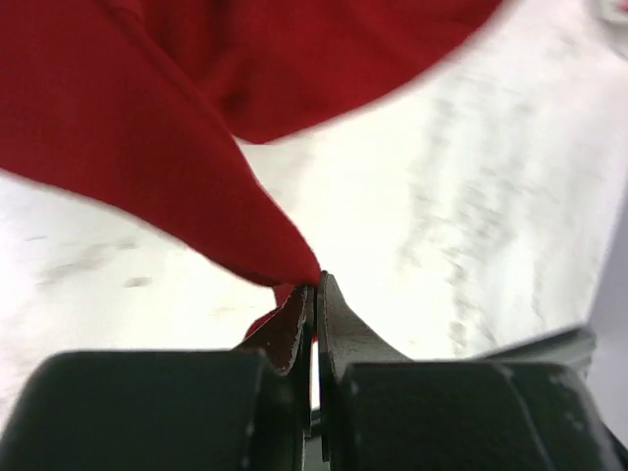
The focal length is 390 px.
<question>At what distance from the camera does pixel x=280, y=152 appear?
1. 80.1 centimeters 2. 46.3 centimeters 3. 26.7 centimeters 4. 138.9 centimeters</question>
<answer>3</answer>
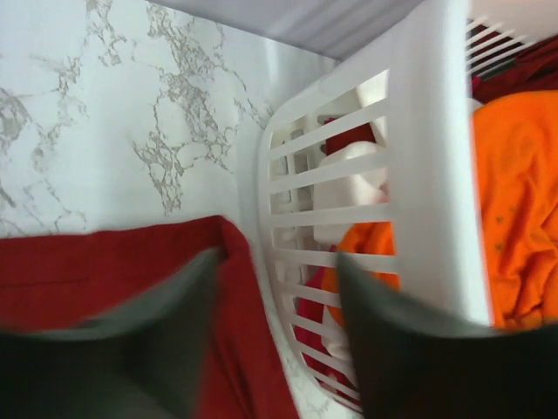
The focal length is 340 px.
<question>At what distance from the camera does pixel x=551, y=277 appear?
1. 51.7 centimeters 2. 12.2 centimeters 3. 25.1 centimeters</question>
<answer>3</answer>
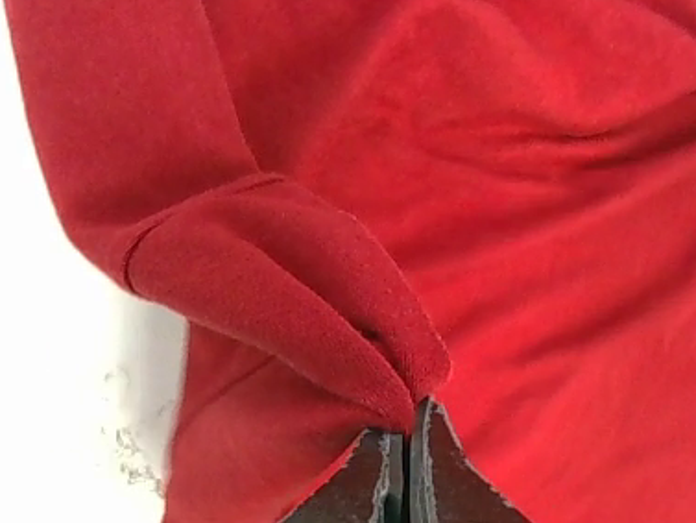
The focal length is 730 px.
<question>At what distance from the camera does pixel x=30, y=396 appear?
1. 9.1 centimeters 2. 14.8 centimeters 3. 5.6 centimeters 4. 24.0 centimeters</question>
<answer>4</answer>
